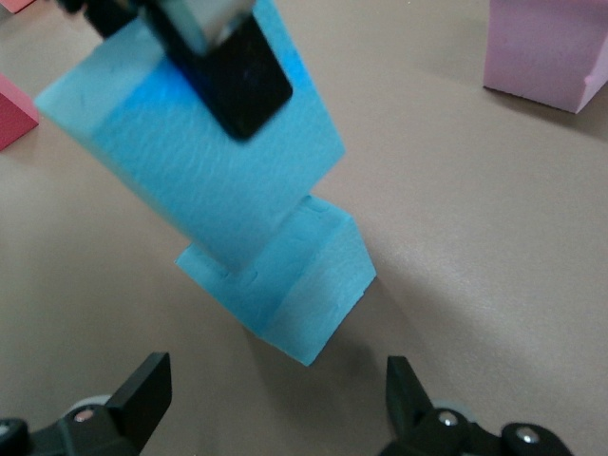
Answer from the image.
Question: Please report the distance between the lens and pixel (134, 214).
Answer: 11.5in

Question: Roughly how much farther back than the held block at (190, 142) is pixel (539, 408)?
Answer: 2.1in

Question: Looking at this photo, what's the depth of pixel (284, 46)?
Answer: 3.9in

Question: Checking: how far is pixel (425, 293) from my camera right now?
Answer: 7.3in

Question: Given pixel (480, 421) and pixel (437, 269), return the one closer to the camera.
Answer: Pixel (480, 421)

Question: Is the camera more than 17in away from pixel (458, 336)? (Y/N)
Answer: N

